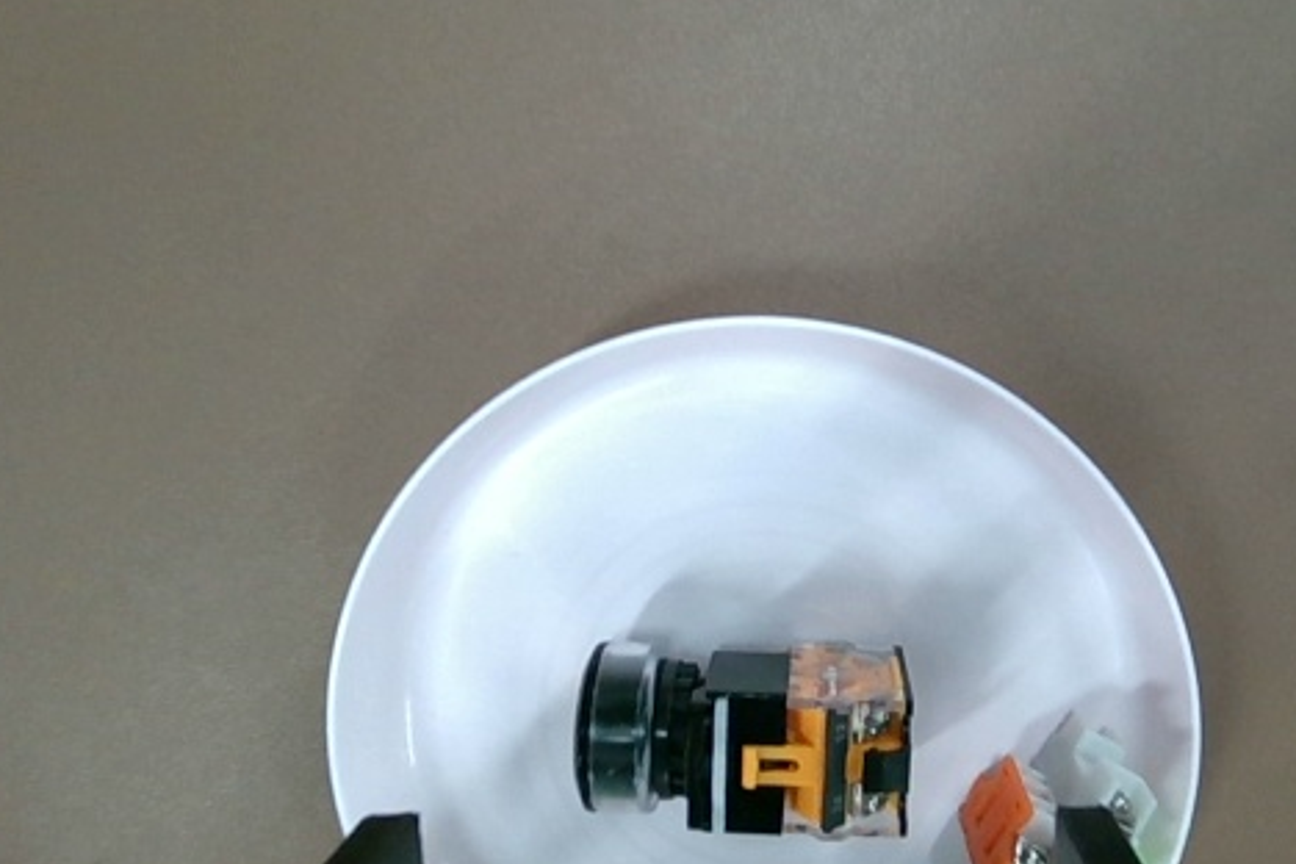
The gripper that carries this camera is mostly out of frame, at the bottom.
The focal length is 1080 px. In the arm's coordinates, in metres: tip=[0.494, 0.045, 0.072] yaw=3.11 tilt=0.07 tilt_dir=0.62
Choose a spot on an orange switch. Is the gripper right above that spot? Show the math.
Orange switch: pixel (751, 740)
Where the gripper would land: (763, 708)
Error right in the picture ≈ -0.003 m
Error up in the picture ≈ -0.006 m
Picture right, in the arm's axes = (cos(yaw), sin(yaw)) = (cos(3.11), sin(3.11)) = (-1.000, 0.032)
Picture up, in the arm's axes = (-sin(yaw), cos(yaw)) = (-0.032, -1.000)
Move = error right × picture right + error up × picture up = -0.003 × (-1.000, 0.032) + (-0.006) × (-0.032, -1.000) = (0.003, 0.006) m
New position = tip + move = (0.494, 0.045) + (0.003, 0.006) = (0.497, 0.051) m
Length of the move = √(0.003² + 0.006²) = 0.007 m
Lined up (within 0.02 m)? 0.007 < 0.02, so yes
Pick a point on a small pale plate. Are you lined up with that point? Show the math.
Small pale plate: pixel (751, 477)
Where the gripper would land: (763, 708)
Error right in the picture ≈ -0.005 m
Error up in the picture ≈ 0.040 m
Picture right, in the arm's axes = (cos(yaw), sin(yaw)) = (cos(3.11), sin(3.11)) = (-1.000, 0.032)
Picture up, in the arm's axes = (-sin(yaw), cos(yaw)) = (-0.032, -1.000)
Move = error right × picture right + error up × picture up = -0.005 × (-1.000, 0.032) + 0.040 × (-0.032, -1.000) = (0.004, -0.040) m
New position = tip + move = (0.494, 0.045) + (0.004, -0.040) = (0.498, 0.005) m
Length of the move = √(0.004² + (-0.040)²) = 0.040 m
Lined up (within 0.02 m)? 0.040 ≥ 0.02, so no
